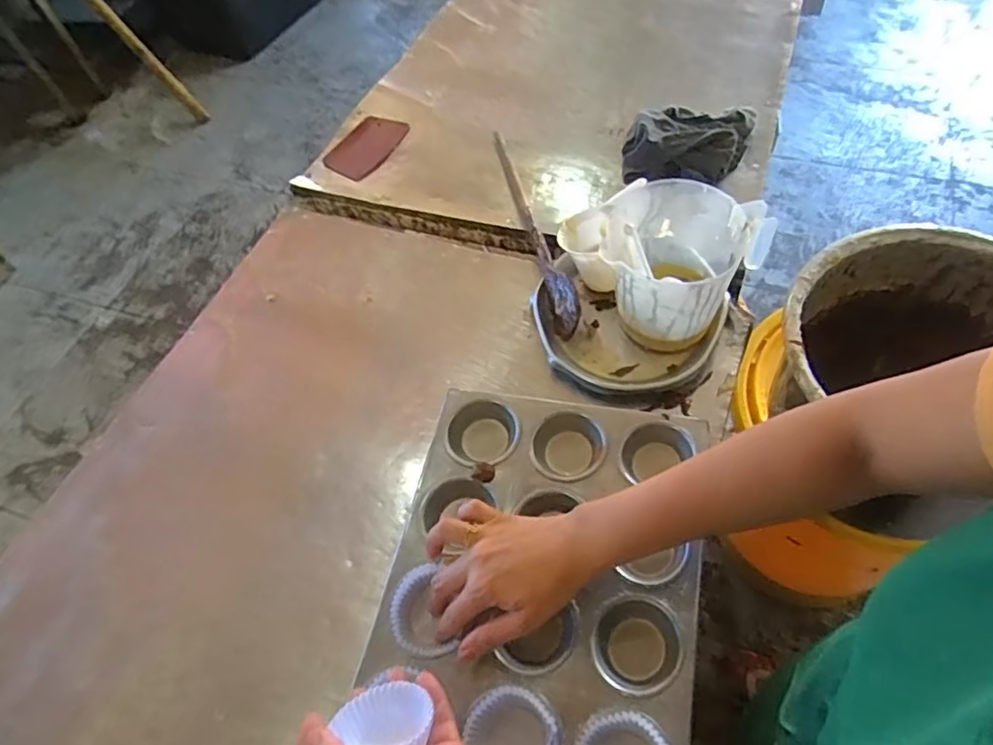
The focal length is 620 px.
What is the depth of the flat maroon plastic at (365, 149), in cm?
88.2
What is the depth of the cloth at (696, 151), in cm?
81.7
